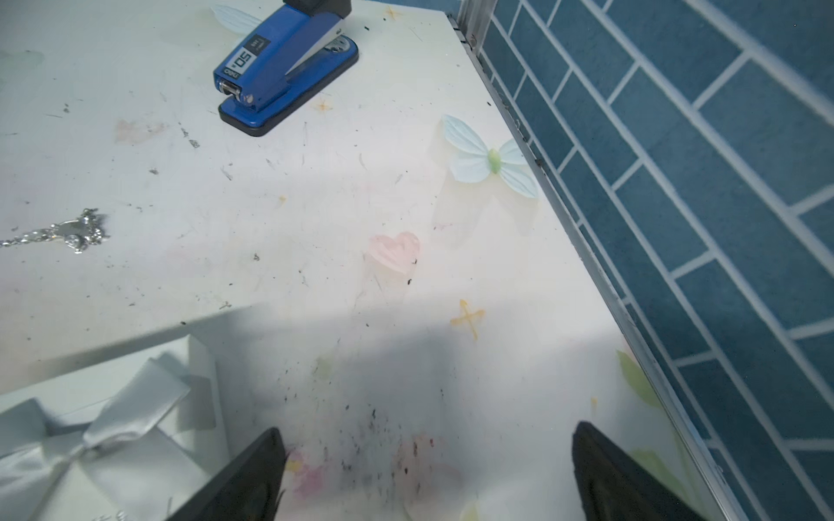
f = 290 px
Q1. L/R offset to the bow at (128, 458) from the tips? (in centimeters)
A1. Best guess: 10.0cm to the left.

